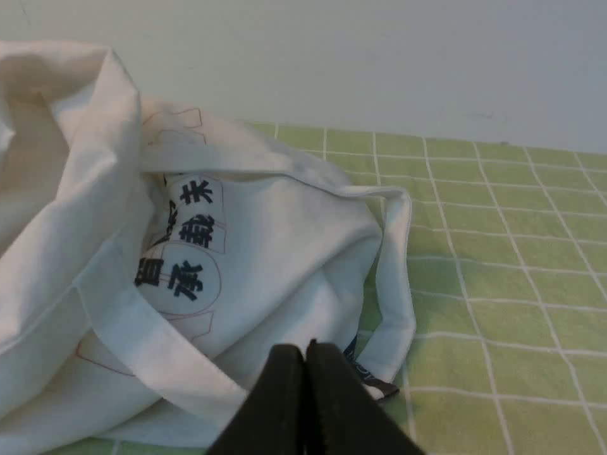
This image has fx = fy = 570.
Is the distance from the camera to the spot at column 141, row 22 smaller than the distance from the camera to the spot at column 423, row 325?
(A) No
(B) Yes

A

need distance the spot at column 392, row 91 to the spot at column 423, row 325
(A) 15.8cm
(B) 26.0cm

B

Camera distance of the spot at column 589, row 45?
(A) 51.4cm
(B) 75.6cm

A

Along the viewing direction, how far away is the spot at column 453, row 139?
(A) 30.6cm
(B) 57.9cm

B

